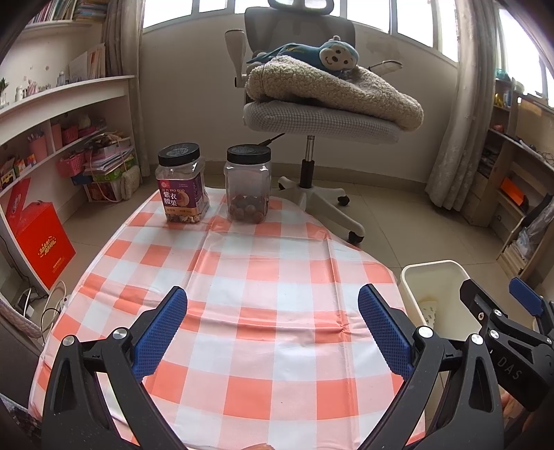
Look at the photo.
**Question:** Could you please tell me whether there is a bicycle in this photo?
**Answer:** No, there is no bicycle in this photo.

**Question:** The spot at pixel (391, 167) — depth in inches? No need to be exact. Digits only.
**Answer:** 50

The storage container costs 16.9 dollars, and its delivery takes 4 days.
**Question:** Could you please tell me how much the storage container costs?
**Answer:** The storage container costs 16.9 dollars.

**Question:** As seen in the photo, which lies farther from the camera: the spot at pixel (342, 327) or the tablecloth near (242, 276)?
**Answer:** tablecloth near (242, 276)

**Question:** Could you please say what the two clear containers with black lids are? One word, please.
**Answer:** Jars

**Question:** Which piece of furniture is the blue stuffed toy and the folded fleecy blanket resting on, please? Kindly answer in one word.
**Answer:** Chair

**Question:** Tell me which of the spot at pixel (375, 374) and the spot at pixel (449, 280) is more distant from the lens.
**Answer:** spot at pixel (449, 280)

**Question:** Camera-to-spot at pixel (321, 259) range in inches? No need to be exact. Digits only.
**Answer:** 16

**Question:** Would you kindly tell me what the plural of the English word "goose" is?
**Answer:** The plural of "goose" is "geese".

